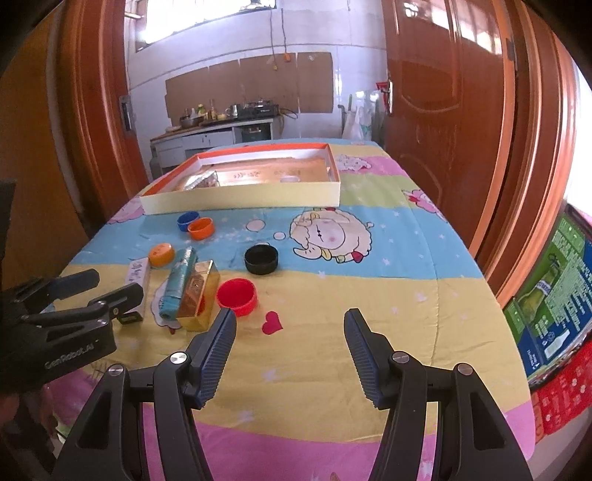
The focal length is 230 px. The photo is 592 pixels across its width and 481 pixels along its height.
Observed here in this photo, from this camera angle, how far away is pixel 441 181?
1.943 feet

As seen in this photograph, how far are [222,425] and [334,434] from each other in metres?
0.061

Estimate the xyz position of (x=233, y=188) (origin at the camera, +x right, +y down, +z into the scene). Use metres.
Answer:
(-0.074, -0.081, 0.272)

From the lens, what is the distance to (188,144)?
5.564 ft

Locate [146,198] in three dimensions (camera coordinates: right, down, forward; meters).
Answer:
(-0.218, -0.083, 0.285)

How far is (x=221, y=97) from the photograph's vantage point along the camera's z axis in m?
1.837

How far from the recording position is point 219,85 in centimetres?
175.1

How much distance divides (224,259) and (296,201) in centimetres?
12.0

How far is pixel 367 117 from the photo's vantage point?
1.321m

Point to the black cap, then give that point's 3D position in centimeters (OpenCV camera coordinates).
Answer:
[261,259], at (-2.7, 0.5, 19.7)

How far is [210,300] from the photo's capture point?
16.6 centimetres

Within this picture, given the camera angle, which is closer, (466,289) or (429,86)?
(466,289)

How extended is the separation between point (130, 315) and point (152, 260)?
7.1 cm

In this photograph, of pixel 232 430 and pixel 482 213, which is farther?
pixel 482 213

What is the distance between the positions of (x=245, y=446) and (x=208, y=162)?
51.7 cm

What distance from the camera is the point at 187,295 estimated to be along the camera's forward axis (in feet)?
0.508

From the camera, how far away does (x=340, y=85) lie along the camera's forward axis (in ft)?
5.602

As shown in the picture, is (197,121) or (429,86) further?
(197,121)
